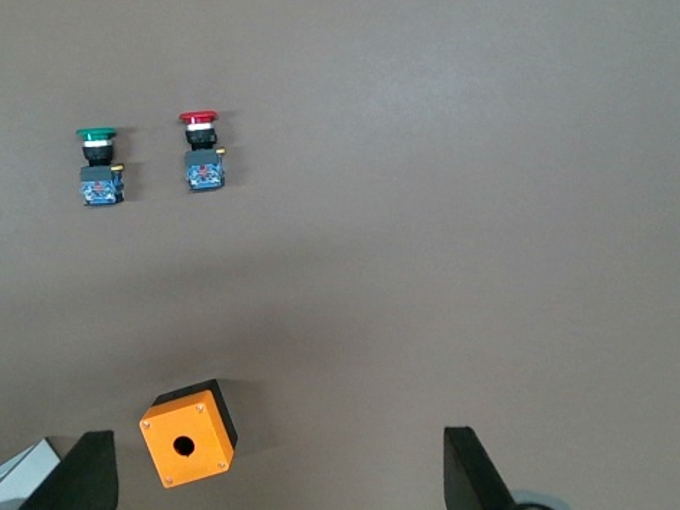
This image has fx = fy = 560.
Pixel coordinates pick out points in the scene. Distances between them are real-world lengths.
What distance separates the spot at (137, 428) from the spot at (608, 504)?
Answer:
Around 54.8 centimetres.
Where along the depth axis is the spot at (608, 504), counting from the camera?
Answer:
66.0 centimetres or so.
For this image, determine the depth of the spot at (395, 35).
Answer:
56.0 centimetres.
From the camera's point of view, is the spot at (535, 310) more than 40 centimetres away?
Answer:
yes
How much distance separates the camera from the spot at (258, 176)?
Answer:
Close to 58.3 centimetres.
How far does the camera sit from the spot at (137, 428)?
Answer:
The spot at (137, 428) sits about 62.9 centimetres away.
